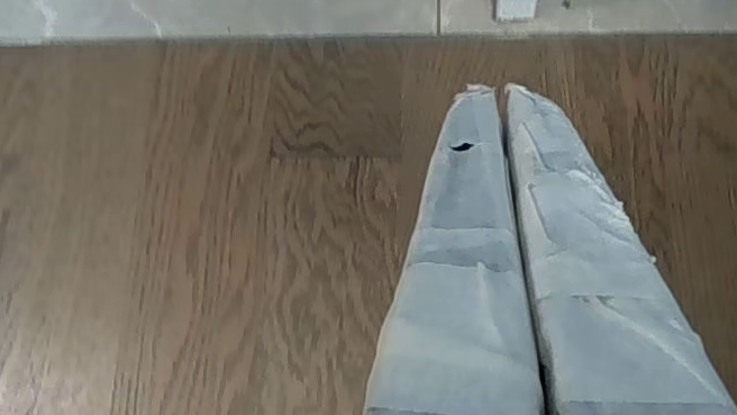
What is the depth value of the surface at (333,186) (mm)? Roughly is fine. Answer: 741 millimeters
The surface at (333,186) and the surface at (125,379): distance (mm)? Roughly is fine. Answer: 261 millimeters
What is the direct line distance between the surface at (140,378) and the surface at (588,111) (mm)? Roughly is fine. Answer: 503 millimeters
How far is the surface at (248,412) from where the picture was taken (mm)? Roughly is fine. Answer: 693 millimeters
how far is it the surface at (248,412) to the surface at (193,198)
[mm] Roughly is fine. Answer: 213 millimeters
What's the range from the camera to the surface at (125,379) (mm)? Roughly is fine. Answer: 713 millimeters
530 millimeters — is the surface at (140,378) closer than that to the camera? Answer: no
